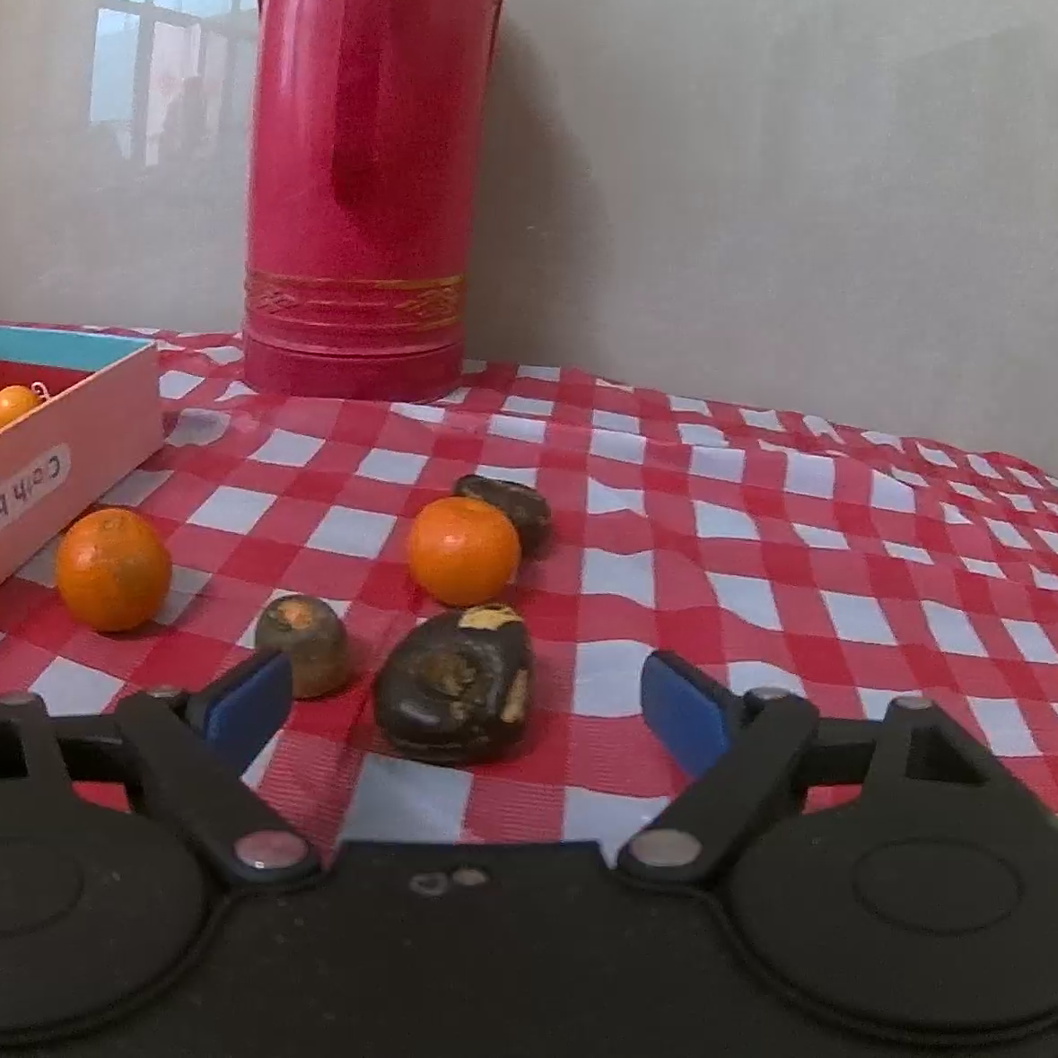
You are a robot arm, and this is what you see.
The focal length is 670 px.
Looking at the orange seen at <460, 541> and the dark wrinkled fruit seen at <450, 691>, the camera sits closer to the dark wrinkled fruit.
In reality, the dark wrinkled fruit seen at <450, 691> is 1.7 inches wide.
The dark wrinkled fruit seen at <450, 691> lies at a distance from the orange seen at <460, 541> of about 2.5 inches.
